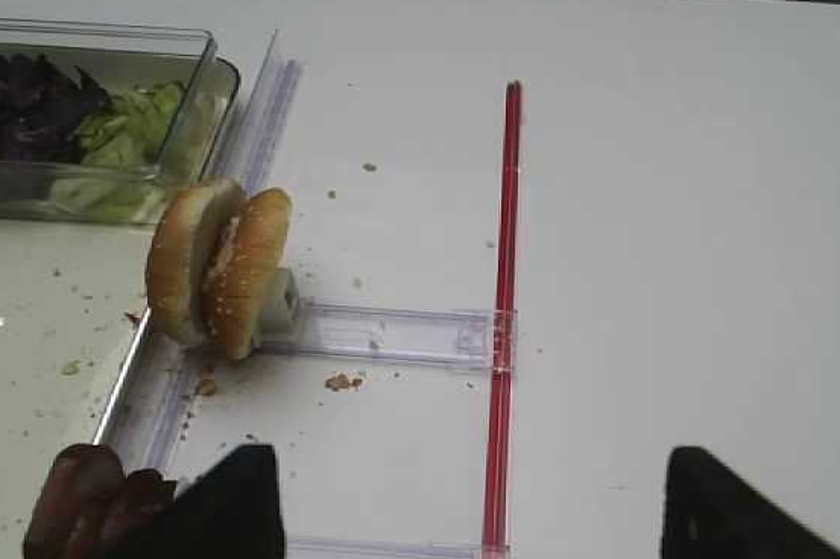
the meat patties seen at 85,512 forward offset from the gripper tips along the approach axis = 13.6 centimetres.
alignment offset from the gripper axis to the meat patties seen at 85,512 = 14.6 centimetres to the left, 10.6 centimetres down.
